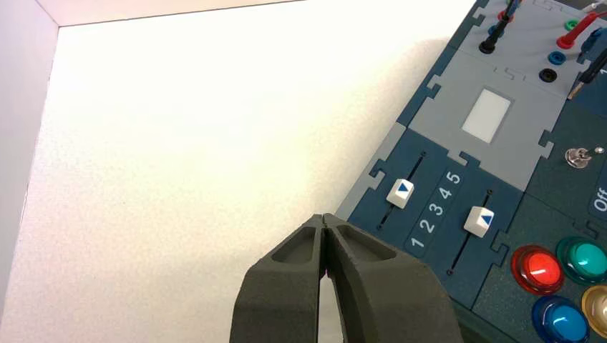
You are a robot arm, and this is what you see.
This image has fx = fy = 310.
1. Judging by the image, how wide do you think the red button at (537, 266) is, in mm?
Roughly 29 millimetres.
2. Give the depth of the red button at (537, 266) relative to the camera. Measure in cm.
That's 20.1 centimetres.
